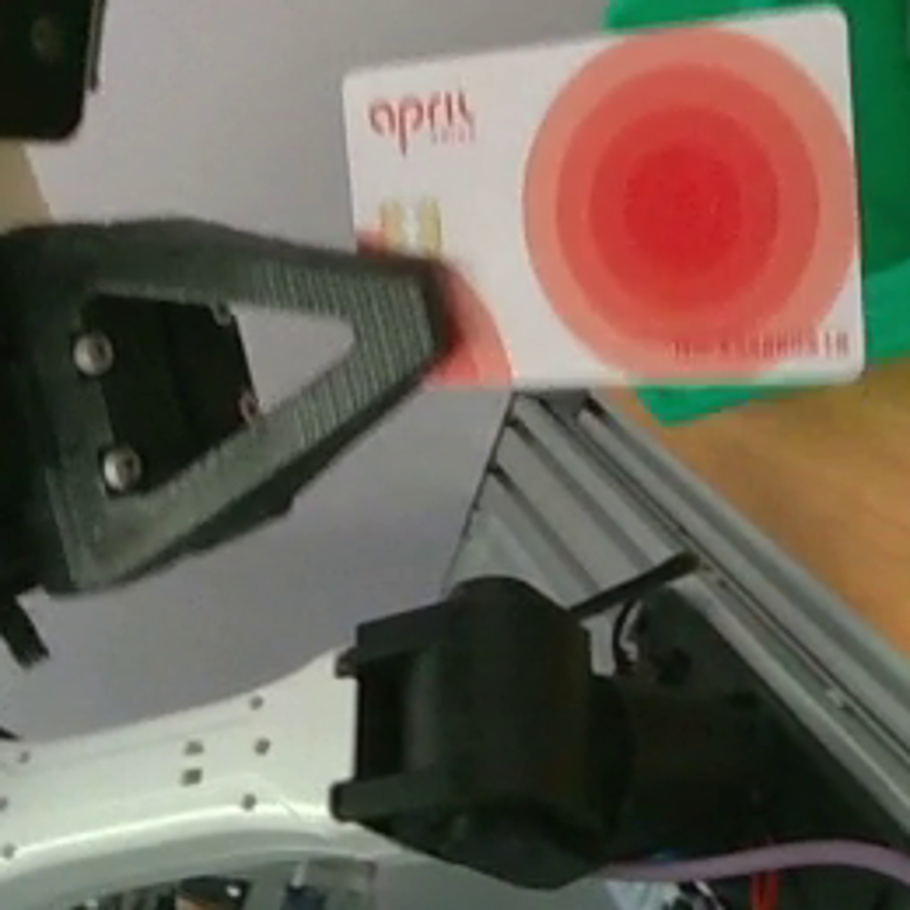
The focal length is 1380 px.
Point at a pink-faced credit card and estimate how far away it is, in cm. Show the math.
Pixel: (631, 197)
Opposite edges: (593, 41), (617, 383)
Size in the image = √((617 - 593)² + (383 - 41)²) = 343 px
Real size ≈ 5.3 cm
Distance from the camera = focal length × real size / size in the image = 1380 × 5.3 / 343 = 21.3 cm
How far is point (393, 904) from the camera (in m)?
0.754
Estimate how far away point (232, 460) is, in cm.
23.4
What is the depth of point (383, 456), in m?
0.773
